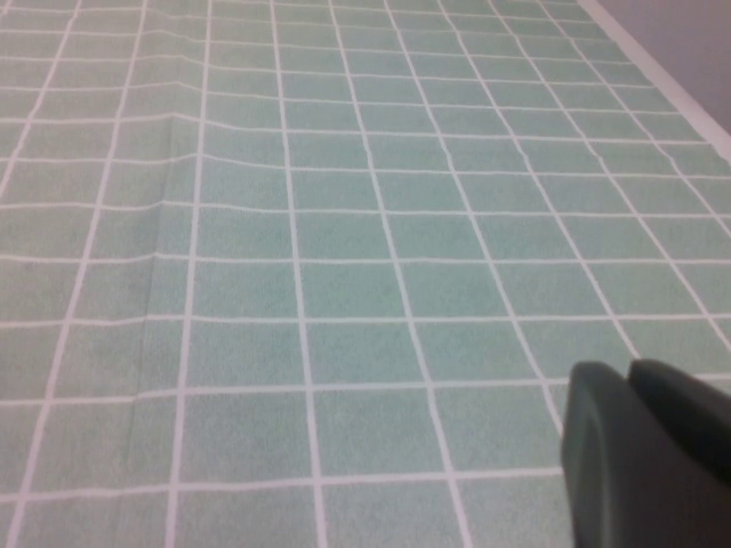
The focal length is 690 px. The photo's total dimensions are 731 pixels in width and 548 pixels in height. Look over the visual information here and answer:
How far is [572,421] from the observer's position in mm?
115

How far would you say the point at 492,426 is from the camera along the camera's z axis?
0.277 meters

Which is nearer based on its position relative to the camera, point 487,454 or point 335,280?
point 487,454

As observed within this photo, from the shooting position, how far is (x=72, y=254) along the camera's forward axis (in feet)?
1.069

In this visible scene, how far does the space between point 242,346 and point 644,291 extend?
20.2 centimetres

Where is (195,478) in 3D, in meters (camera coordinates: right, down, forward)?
(-0.059, 0.067, 0.246)

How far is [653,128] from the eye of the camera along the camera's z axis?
1.588 feet

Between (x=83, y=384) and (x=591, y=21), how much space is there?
1.792 feet

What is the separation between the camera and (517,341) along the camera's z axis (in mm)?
314

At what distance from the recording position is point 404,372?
293mm

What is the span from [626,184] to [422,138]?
12.8 centimetres

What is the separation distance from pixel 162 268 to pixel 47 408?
87 mm

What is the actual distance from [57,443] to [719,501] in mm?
229

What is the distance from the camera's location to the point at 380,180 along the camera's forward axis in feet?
1.311

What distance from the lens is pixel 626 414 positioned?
9.8 cm

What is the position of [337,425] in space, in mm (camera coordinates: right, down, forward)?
(-10, 53, 269)

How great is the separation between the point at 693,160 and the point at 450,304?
236 mm

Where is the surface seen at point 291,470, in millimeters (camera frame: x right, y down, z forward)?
(-26, 66, 252)

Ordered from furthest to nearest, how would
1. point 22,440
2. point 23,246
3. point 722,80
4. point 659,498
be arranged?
1. point 722,80
2. point 23,246
3. point 22,440
4. point 659,498

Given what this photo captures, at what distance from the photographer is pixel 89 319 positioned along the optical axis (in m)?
0.296

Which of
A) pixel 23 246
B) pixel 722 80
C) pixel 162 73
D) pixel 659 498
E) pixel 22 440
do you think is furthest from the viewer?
pixel 722 80

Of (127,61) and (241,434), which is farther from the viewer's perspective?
(127,61)

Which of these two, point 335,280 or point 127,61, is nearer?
point 335,280
